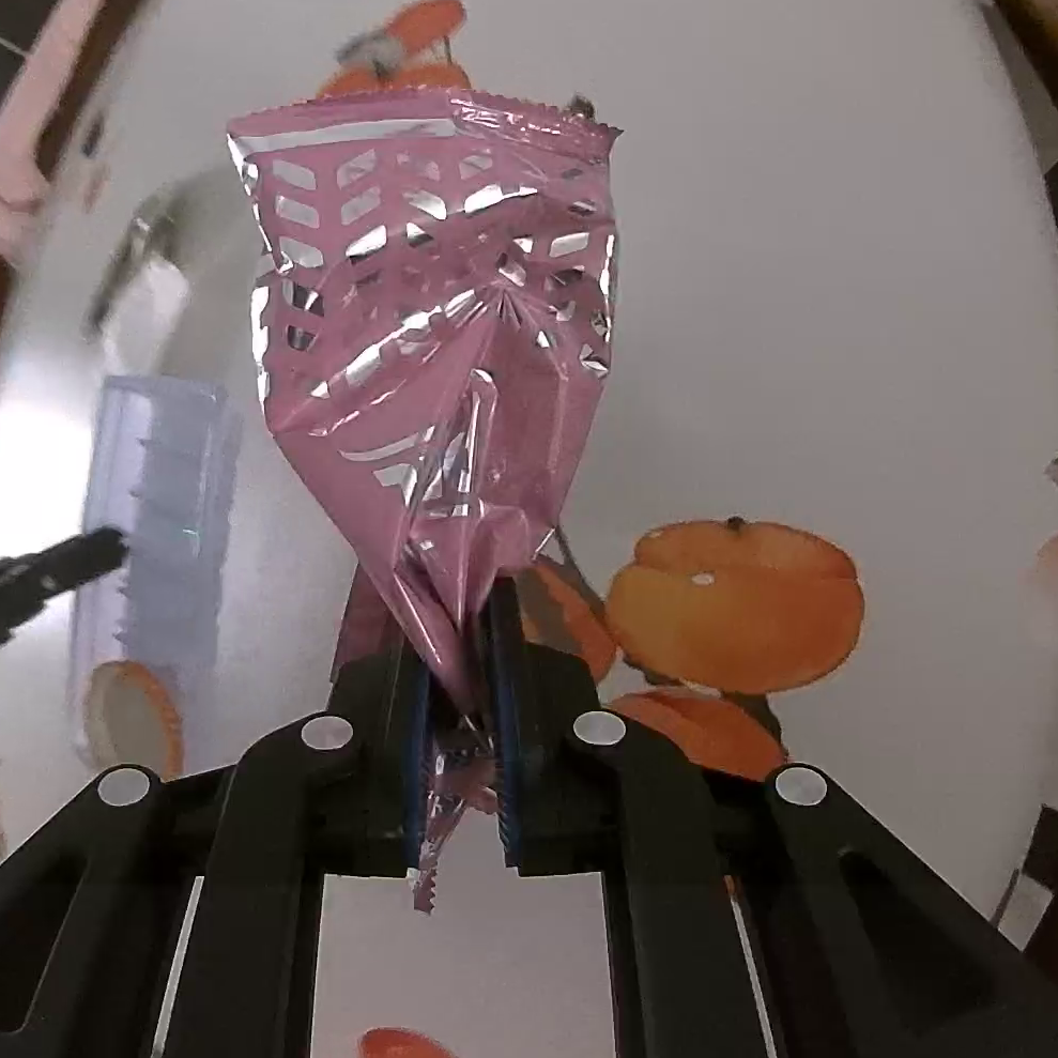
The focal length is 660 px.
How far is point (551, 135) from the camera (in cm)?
10.1
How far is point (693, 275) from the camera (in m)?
0.178
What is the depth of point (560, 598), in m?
0.179
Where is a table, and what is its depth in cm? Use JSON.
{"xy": [773, 173], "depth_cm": 16.9}
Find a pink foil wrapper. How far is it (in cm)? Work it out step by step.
Location: (438, 347)
Opposite edges: (259, 392), (604, 388)
Size in the image = √((604 - 259)² + (392 - 388)²) = 345 px
Real size ≈ 5.8 cm
Distance from the camera = focal length · real size / size in the image = 660 · 5.8 / 345 = 11.1 cm
